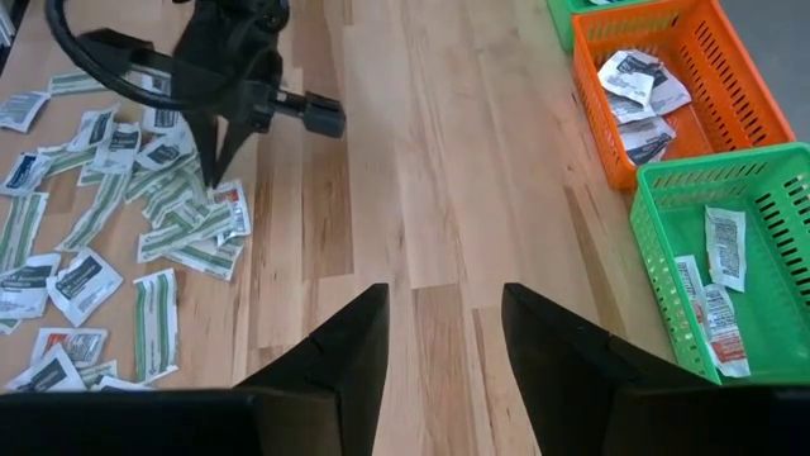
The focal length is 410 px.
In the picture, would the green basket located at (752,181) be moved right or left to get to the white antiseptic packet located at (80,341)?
Left
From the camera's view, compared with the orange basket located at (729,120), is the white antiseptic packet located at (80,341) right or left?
Left
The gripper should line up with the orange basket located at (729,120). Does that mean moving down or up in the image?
Up
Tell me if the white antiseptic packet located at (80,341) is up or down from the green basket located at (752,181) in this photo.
Down
